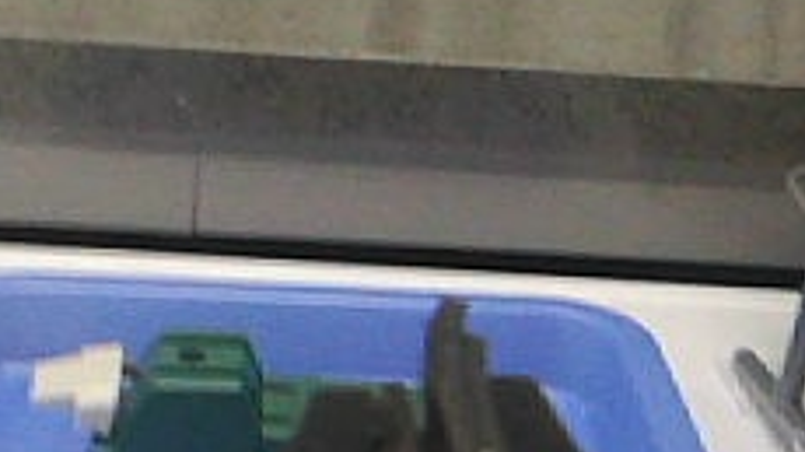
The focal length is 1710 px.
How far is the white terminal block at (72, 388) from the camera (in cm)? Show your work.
True size: about 2.7 cm
Endpoints: (33, 388), (120, 388)
Size in pixels = 120 - 33 = 87 px
Distance from the camera = focal length * true size / size in pixels = 1710 * 2.7 / 87 = 53.1 cm
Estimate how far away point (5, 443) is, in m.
0.56
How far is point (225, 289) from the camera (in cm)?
62.3
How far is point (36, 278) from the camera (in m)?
0.62
